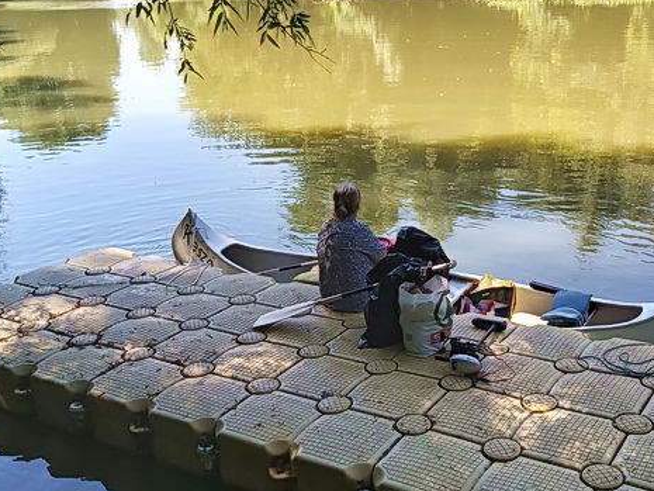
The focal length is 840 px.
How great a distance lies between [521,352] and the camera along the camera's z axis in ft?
18.1

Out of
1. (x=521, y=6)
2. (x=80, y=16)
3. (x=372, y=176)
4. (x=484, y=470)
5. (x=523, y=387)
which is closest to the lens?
(x=484, y=470)

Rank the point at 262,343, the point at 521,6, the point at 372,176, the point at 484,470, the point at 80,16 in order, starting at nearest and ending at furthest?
the point at 484,470 → the point at 262,343 → the point at 372,176 → the point at 521,6 → the point at 80,16

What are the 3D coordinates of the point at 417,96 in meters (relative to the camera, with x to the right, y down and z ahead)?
(1.99, -3.29, 18.42)

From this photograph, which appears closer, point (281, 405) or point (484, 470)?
point (484, 470)

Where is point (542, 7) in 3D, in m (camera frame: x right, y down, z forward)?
(9.52, -10.52, 36.54)

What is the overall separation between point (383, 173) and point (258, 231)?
282 centimetres

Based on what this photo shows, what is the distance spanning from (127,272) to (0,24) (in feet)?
134

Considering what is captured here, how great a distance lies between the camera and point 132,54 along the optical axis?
2967cm

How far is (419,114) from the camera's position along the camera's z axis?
16593mm

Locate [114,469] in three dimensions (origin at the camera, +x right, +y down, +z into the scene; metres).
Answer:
(-1.39, 1.47, 5.66)

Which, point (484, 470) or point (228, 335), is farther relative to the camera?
point (228, 335)

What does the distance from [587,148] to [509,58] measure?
32.5 feet

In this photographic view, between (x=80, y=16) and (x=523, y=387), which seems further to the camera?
(x=80, y=16)

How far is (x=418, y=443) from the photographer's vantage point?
453cm

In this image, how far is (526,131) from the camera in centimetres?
1473

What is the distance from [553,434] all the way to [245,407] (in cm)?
183

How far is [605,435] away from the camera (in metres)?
4.45

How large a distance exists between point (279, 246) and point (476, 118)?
7.20 metres

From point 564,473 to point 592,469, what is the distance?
0.15 metres

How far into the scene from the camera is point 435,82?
1989 centimetres

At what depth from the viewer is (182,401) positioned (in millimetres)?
5262

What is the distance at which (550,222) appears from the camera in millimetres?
10135
